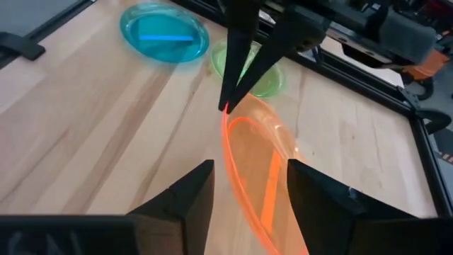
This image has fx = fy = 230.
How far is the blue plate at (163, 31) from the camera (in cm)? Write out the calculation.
Real size ≈ 15.5 cm
Edge pixels: (120, 19), (208, 46)
Size in the image = √((208 - 120)² + (46 - 19)²) = 92 px
Distance = focal length · real size / size in the image = 230 · 15.5 / 92 = 38.8 cm
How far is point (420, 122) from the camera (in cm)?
53.4
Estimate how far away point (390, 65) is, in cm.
15.4
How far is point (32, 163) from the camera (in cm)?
24.5
